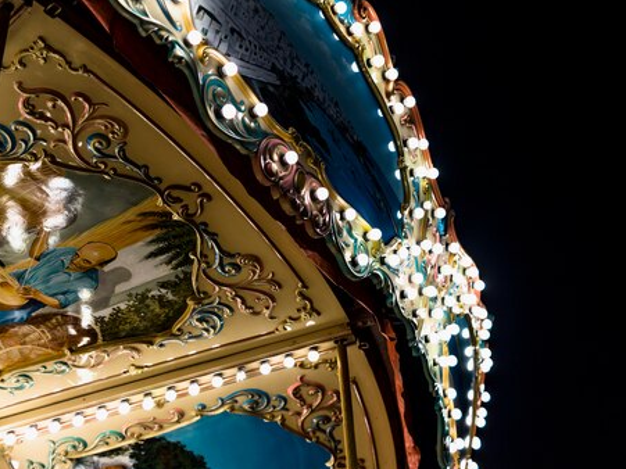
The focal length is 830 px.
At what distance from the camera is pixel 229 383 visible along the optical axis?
18.1 feet

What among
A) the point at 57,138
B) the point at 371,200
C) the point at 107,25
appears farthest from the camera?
the point at 371,200

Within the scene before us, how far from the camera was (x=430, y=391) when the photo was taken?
16.5 feet

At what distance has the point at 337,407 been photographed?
565 cm

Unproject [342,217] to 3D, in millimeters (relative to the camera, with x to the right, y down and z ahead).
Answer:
(143, -85, 4070)

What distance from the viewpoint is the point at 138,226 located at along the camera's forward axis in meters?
4.41

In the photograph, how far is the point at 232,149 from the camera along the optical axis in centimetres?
341

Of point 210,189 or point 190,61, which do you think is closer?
point 190,61

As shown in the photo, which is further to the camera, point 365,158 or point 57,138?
point 365,158

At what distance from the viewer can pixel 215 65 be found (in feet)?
10.8

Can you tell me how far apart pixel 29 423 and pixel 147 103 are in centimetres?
320

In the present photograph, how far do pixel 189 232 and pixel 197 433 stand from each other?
2014 millimetres

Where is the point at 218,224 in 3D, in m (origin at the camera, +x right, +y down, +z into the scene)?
(-0.50, -0.06, 4.40)

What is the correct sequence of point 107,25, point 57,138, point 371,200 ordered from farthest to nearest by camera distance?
point 371,200 → point 57,138 → point 107,25

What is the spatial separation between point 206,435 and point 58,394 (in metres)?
1.06

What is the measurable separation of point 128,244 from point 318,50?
1469 mm

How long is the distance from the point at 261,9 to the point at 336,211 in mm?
1011

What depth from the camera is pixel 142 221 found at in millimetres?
4374

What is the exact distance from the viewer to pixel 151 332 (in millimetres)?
5194

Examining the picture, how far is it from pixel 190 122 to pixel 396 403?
106 inches

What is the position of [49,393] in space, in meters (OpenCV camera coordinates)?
(-1.83, 1.11, 5.73)

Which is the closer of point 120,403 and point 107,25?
point 107,25

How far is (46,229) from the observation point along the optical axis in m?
4.41
